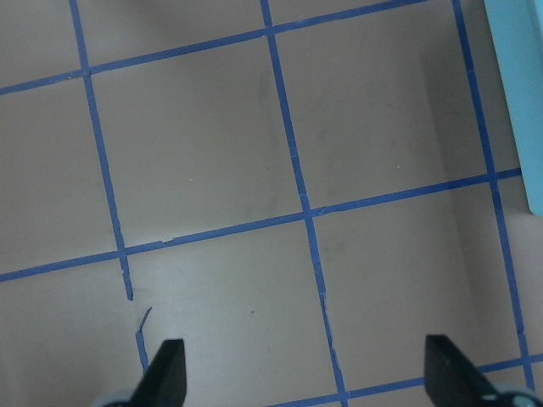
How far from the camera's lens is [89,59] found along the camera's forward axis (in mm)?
509

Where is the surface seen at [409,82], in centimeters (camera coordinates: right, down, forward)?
(16.9, -15.0, 49.9)

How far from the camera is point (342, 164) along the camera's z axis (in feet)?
1.653

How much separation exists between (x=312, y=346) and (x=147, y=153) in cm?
33.1

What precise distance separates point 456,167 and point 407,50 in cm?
16.2

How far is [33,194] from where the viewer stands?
1.689 ft

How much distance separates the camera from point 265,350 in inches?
20.18

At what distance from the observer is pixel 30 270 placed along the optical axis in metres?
0.518

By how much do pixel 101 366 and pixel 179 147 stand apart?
0.309 meters

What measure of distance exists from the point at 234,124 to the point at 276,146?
61 mm

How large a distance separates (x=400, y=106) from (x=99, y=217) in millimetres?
415

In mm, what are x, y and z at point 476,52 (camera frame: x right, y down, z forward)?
(253, -188, 496)

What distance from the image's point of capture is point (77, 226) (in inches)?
20.26

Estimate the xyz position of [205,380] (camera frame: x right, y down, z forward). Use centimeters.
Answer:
(-9.3, 23.7, 51.6)

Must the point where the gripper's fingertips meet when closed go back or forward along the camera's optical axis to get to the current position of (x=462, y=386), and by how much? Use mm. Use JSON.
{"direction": "back", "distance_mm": 43}

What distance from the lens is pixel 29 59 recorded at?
0.511 metres

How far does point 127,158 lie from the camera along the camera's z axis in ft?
1.677

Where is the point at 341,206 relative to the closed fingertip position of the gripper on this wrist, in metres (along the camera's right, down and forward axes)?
(0.073, -0.053, 0.346)

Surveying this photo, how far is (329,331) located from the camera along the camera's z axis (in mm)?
510

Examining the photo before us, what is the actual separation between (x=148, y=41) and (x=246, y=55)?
128 millimetres

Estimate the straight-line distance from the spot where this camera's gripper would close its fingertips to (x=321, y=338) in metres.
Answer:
0.373

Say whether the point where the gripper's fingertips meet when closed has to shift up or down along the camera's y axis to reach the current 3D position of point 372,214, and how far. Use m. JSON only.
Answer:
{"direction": "up", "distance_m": 0.042}
